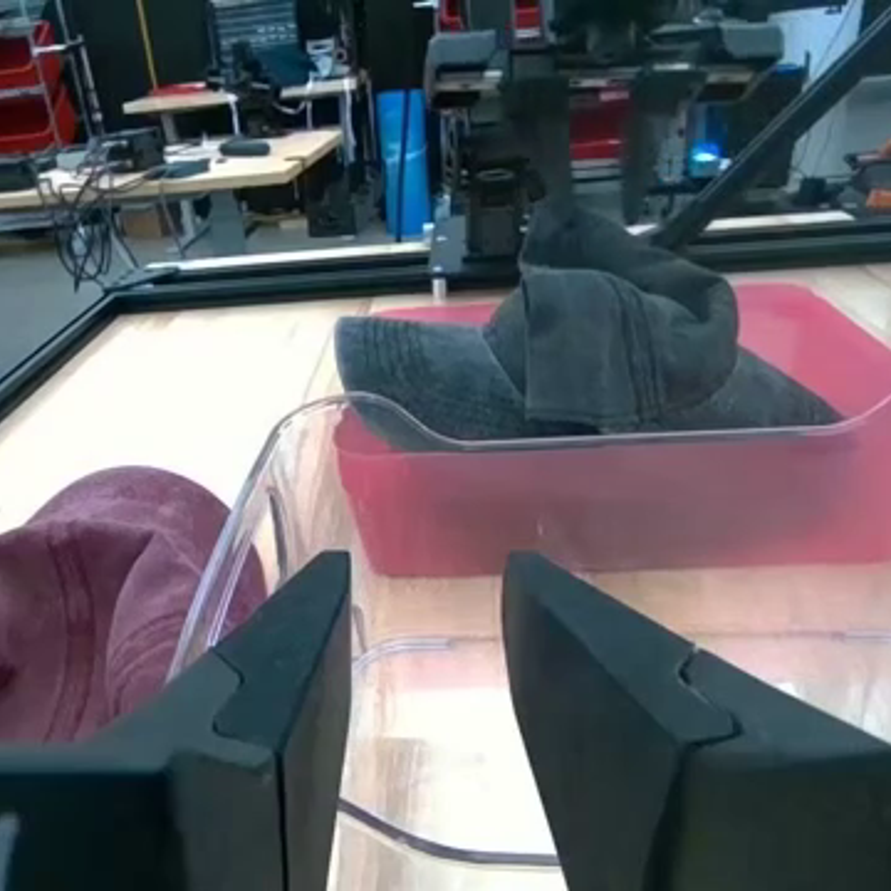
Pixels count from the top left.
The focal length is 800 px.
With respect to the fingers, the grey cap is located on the right.
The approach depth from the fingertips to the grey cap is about 23.1 centimetres.
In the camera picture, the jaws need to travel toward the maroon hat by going down.
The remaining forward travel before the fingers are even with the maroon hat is 16.0 centimetres.
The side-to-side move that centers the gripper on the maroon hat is 13.7 centimetres left.
